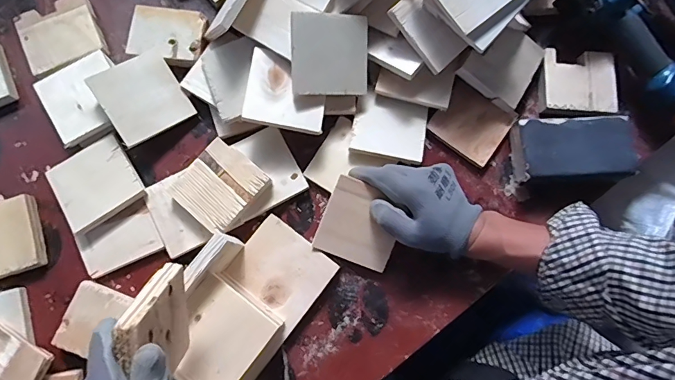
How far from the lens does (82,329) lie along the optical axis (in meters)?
0.49

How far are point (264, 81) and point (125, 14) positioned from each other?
9.11 inches

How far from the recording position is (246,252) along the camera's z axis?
503 millimetres

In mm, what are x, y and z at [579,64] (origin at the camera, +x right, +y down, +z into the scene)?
(305, -159, 552)

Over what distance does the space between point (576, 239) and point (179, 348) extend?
37.3 cm

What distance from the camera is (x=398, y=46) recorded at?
0.52 meters

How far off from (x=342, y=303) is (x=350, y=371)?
0.245 ft

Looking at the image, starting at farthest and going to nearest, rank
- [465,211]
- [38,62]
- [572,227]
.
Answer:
[38,62] > [465,211] > [572,227]

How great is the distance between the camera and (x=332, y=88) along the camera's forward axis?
50.8cm

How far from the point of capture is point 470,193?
21.20 inches

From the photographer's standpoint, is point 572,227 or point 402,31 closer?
point 572,227

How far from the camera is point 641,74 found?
1.799 ft

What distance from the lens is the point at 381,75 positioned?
20.81 inches

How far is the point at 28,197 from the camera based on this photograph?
20.37 inches

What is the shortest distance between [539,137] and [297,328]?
0.36 m

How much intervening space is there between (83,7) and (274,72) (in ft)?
0.88

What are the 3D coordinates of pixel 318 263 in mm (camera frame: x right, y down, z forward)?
(-22, 85, 503)

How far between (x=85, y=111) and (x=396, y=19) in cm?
38.5

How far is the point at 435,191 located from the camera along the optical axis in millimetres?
468

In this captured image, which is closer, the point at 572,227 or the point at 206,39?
the point at 572,227

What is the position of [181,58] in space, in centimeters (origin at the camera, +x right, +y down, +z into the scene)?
(-19.3, -16.2, 53.8)

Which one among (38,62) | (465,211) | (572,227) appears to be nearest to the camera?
(572,227)

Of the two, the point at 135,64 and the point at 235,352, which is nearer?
the point at 235,352
